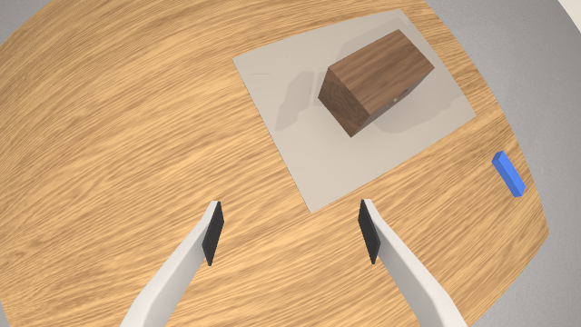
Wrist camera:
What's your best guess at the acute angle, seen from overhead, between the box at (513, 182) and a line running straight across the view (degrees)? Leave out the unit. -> 48
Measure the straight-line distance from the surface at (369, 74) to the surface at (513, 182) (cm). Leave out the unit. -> 27
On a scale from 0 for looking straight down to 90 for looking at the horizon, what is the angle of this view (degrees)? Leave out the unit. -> 14
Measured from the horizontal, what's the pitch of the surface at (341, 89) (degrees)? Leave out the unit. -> 89
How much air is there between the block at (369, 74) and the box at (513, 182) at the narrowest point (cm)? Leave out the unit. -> 16
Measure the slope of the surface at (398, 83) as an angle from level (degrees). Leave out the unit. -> 0
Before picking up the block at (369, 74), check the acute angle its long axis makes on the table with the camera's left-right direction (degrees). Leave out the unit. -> 37
